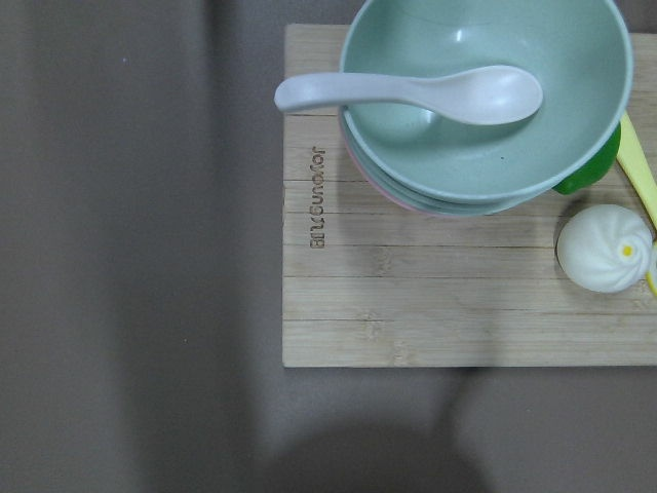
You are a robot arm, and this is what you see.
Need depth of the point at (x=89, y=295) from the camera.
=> approx. 336 millimetres
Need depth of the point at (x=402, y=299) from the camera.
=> approx. 331 millimetres
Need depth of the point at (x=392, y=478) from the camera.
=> approx. 345 millimetres
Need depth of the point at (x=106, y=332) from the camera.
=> approx. 337 millimetres
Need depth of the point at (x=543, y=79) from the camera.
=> approx. 262 millimetres
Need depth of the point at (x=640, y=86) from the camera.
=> approx. 334 millimetres
